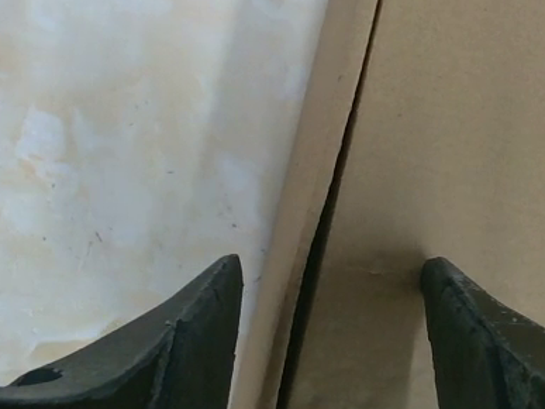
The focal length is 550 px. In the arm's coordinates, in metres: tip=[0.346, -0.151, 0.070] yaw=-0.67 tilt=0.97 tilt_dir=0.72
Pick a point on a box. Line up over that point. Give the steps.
Box: at (507, 120)
Where the gripper would land: (338, 273)
Error right in the image ≈ 0.046 m
Error up in the image ≈ 0.043 m
Image right, in the arm's axes = (cos(yaw), sin(yaw)) = (cos(-0.67), sin(-0.67)) = (0.784, -0.621)
Image up, in the arm's axes = (-sin(yaw), cos(yaw)) = (0.621, 0.784)
Move = error right × image right + error up × image up = 0.046 × (0.784, -0.621) + 0.043 × (0.621, 0.784) = (0.063, 0.005) m
Goal = tip + move = (0.346, -0.151) + (0.063, 0.005) = (0.409, -0.146) m
Length of the move = √(0.063² + 0.005²) = 0.063 m
Lined up before the move (within 0.02 m)? 0.063 ≥ 0.02, so no
